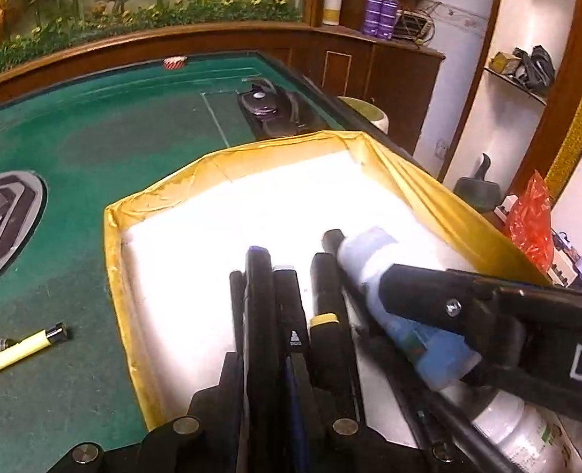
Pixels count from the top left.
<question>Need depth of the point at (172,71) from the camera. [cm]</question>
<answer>About 47.2cm from the camera.</answer>
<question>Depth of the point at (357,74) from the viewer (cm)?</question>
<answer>123.6cm.</answer>
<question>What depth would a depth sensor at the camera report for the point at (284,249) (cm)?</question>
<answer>I'd estimate 18.6cm.</answer>
